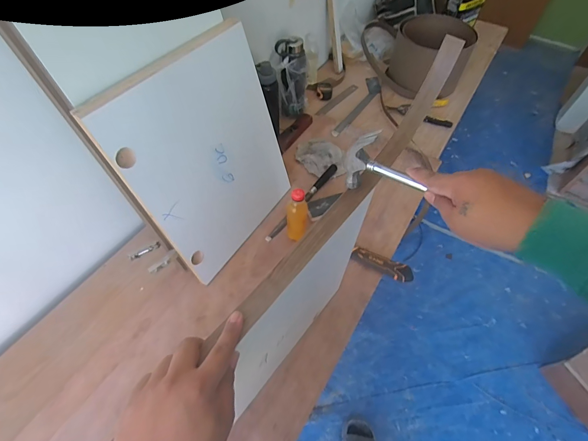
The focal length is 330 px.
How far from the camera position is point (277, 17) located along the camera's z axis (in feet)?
3.378

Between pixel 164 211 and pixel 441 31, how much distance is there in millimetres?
1238

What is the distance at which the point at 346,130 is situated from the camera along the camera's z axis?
3.808 feet

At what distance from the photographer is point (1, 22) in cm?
41.6

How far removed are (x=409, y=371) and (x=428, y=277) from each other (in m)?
0.440

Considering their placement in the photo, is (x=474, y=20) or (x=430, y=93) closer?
(x=430, y=93)

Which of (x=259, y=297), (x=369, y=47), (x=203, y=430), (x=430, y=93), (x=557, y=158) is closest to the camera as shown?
(x=203, y=430)

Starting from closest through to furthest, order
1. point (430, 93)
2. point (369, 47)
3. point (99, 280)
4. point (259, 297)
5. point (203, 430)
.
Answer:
1. point (203, 430)
2. point (259, 297)
3. point (430, 93)
4. point (99, 280)
5. point (369, 47)

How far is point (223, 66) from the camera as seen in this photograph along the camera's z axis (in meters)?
0.666

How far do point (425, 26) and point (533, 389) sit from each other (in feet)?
4.700

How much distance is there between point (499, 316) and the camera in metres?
1.375

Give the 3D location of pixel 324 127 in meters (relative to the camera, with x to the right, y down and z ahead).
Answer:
(0.108, -0.332, 1.164)

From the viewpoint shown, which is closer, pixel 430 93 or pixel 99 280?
pixel 430 93

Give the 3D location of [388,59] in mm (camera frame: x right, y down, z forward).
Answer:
(403, -686, 1393)

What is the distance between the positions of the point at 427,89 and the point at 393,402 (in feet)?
3.725

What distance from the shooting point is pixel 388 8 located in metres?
1.550

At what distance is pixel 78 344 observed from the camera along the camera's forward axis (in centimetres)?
72.1

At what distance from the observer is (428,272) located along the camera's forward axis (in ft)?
5.018

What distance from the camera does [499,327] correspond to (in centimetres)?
135.3

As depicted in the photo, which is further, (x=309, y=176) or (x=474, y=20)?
(x=474, y=20)

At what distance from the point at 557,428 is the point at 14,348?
1.672 metres

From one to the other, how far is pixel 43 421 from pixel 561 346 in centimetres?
176.7

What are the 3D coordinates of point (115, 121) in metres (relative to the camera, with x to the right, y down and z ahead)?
(-0.288, -0.161, 0.526)
